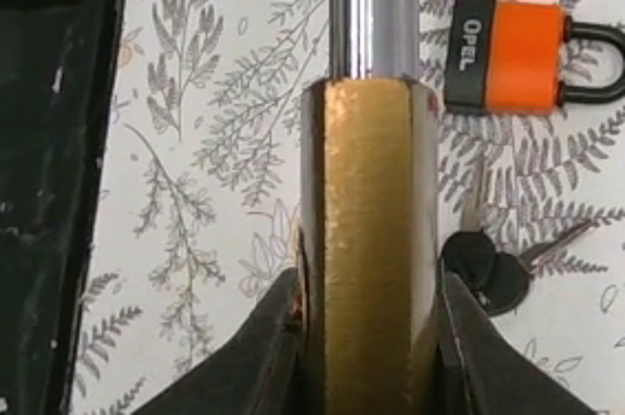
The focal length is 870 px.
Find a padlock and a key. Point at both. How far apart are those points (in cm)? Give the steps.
Padlock: at (506, 45), depth ≈ 32.6 cm
Key: at (502, 294), depth ≈ 32.1 cm
Gap in the image plane ≈ 9.3 cm
Depth gap = 32.6 − 32.1 = 0.5 cm
Straight-line distance = √(gap in the image plane² + depth gap²) = √(9.3² + 0.5²) = 9.3 cm
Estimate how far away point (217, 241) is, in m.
0.364
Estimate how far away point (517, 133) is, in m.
0.340
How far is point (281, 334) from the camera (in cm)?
11.1
